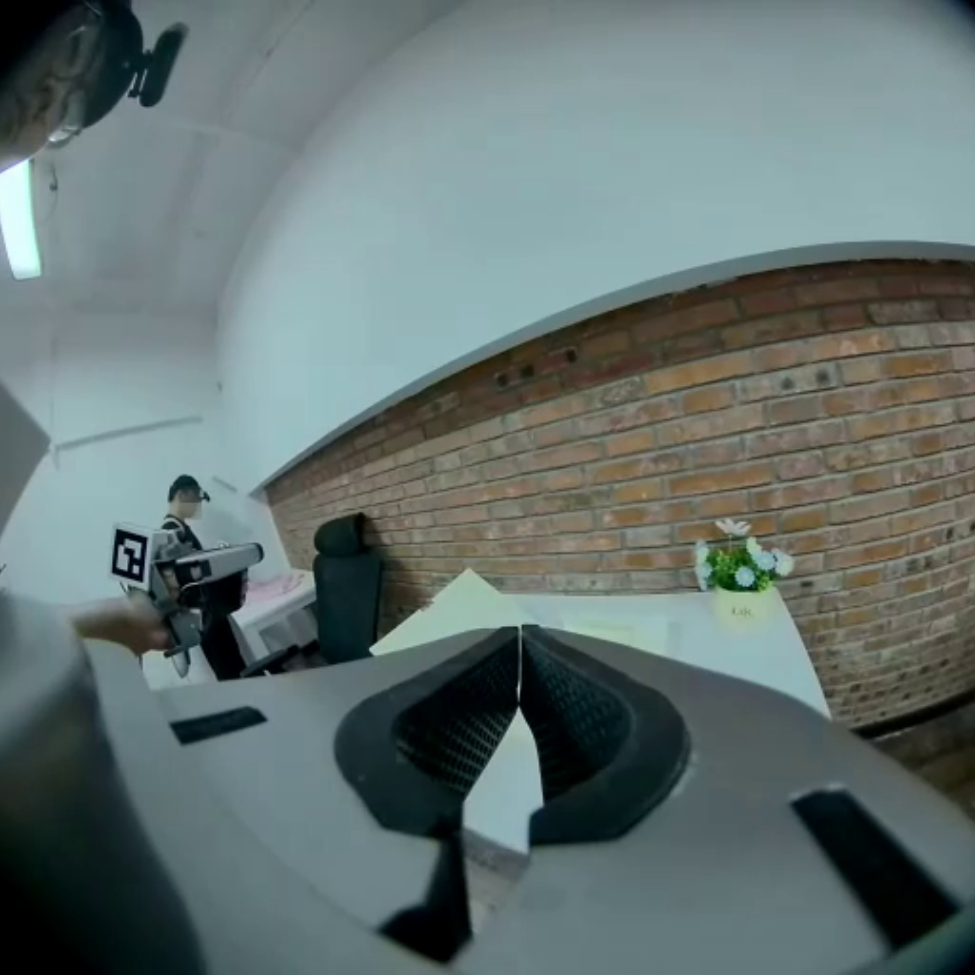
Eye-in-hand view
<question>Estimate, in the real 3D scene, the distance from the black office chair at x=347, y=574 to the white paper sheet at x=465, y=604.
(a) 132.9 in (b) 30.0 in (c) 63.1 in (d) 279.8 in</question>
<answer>b</answer>
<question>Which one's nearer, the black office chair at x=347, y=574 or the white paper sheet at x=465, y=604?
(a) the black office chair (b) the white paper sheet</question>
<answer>b</answer>
